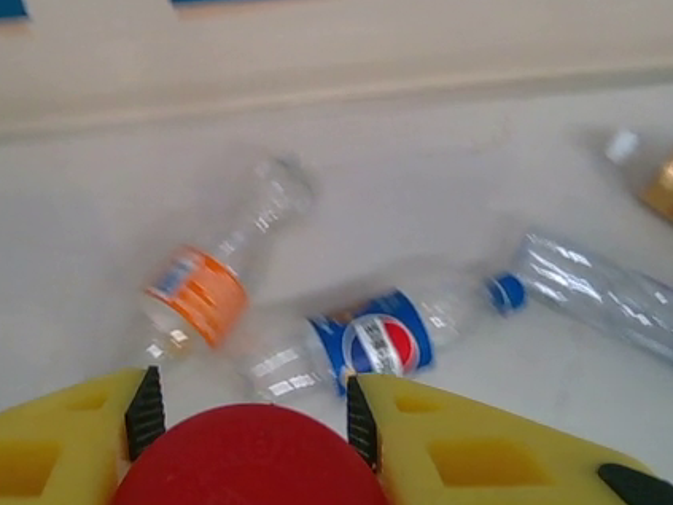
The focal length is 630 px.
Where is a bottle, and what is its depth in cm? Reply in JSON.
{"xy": [619, 301], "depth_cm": 47.0}
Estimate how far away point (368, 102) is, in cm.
65.9
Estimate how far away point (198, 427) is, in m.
0.072
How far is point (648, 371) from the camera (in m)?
0.483
